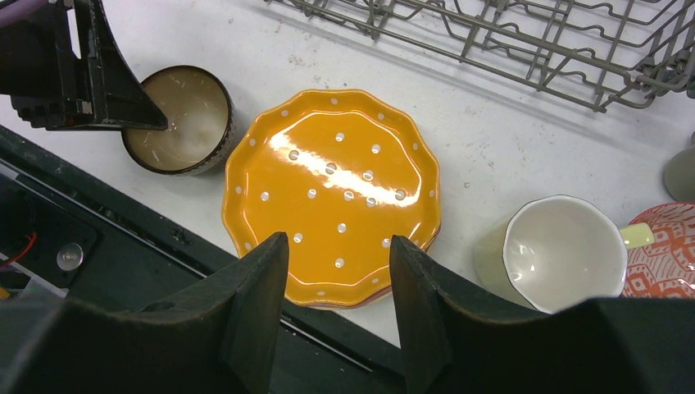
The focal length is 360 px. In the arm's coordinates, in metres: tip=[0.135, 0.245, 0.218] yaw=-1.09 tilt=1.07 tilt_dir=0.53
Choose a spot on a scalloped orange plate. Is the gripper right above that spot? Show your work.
Scalloped orange plate: at (332, 164)
Where the gripper would land: (359, 253)
Error right in the picture ≈ -0.025 m
Error up in the picture ≈ 0.083 m
Picture right, in the arm's axes = (cos(yaw), sin(yaw)) = (cos(-1.09), sin(-1.09)) = (0.462, -0.887)
Picture up, in the arm's axes = (-sin(yaw), cos(yaw)) = (0.887, 0.462)
Move = error right * picture right + error up * picture up = -0.025 * (0.462, -0.887) + 0.083 * (0.887, 0.462) = (0.062, 0.061) m
New position = tip + move = (0.135, 0.245) + (0.062, 0.061) = (0.197, 0.306) m
Distance to move = sqrt(0.062^2 + 0.061^2) = 0.087 m
Lined up (within 0.02 m)? 0.087 >= 0.02, so no
